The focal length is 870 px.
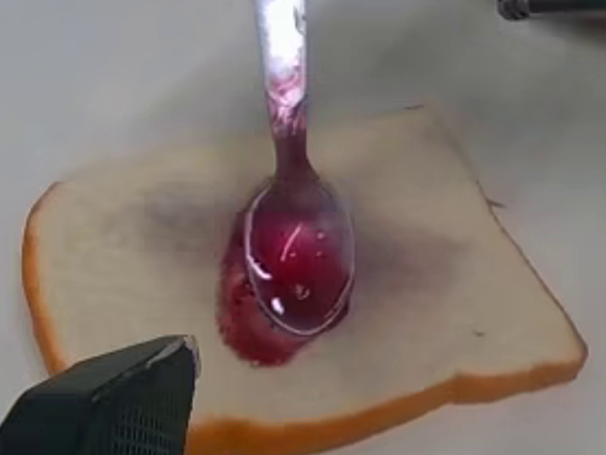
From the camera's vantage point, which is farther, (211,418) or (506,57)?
(506,57)

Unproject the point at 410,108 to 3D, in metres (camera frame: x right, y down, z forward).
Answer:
(0.036, -0.040, 0.291)

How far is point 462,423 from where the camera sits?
0.724ft

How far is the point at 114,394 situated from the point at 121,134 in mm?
205

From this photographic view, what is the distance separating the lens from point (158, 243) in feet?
0.773

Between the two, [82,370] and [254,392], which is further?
[254,392]

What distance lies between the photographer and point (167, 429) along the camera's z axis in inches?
3.76

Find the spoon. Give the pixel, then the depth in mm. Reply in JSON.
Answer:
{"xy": [287, 184], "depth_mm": 230}

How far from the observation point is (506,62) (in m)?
0.335

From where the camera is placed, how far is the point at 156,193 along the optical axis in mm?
249

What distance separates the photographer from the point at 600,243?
27.4cm

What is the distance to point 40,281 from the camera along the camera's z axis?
22.2 cm

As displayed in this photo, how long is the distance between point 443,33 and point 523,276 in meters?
0.132

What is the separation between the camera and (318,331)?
8.76 inches

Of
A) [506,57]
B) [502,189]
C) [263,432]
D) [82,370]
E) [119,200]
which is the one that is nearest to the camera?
[82,370]

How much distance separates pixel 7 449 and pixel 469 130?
0.251 meters

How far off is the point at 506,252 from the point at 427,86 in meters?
0.090

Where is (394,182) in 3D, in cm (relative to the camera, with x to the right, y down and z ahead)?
(2.8, -1.4, 26.5)
